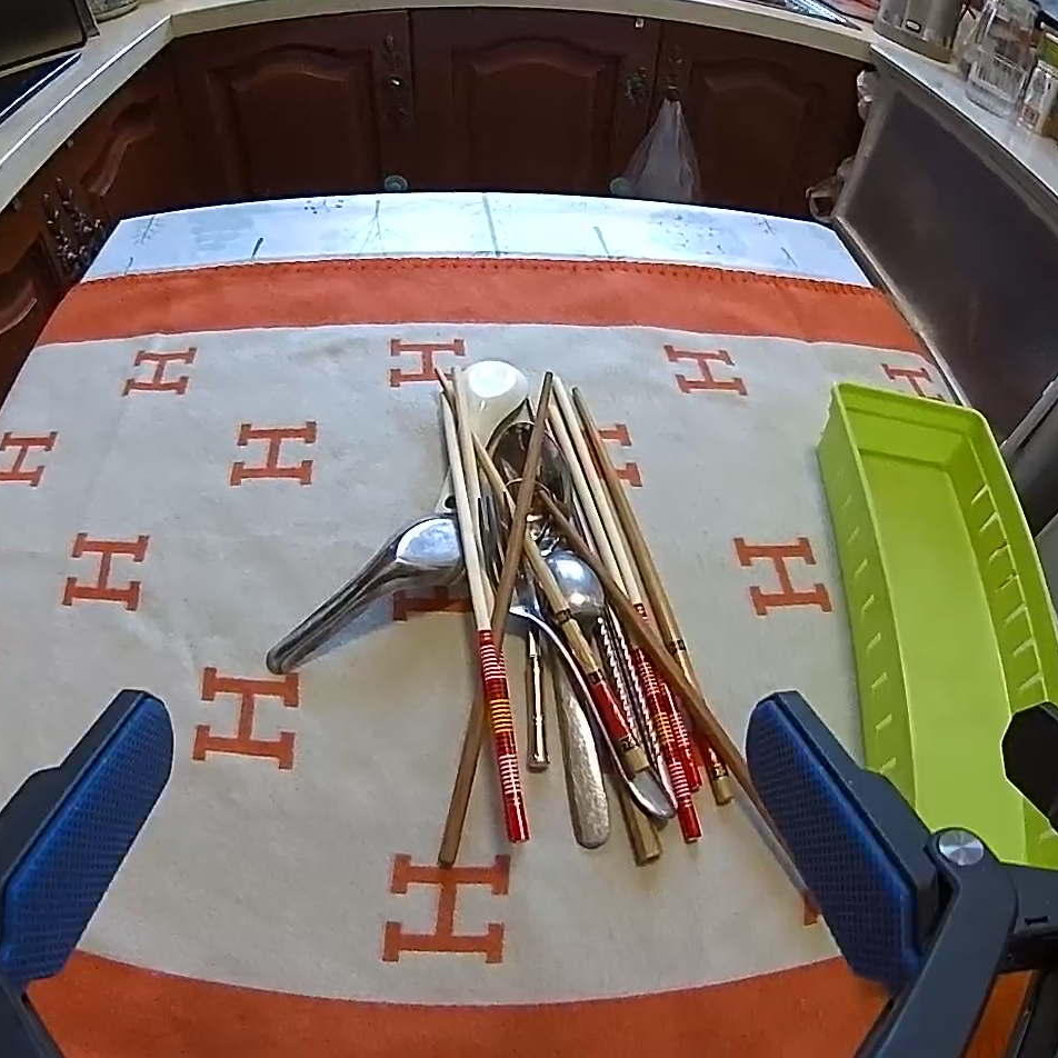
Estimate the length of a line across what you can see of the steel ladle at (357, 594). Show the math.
Physical span ≈ 8.9 cm
Edges: (287, 633), (457, 539)
Span in pixels = sqrt((457 - 287)^2 + (633 - 539)^2) = 194 px
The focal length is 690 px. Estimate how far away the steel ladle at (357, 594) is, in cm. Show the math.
Distance = focal length * physical span / span in pixels = 690 * 8.9 / 194 = 31.7 cm
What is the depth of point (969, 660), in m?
0.281
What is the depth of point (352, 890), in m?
0.238
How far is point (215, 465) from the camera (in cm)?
36.5
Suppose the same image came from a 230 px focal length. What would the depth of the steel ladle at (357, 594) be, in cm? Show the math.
Distance = focal length * physical span / span in pixels = 230 * 8.9 / 194 = 10.6 cm
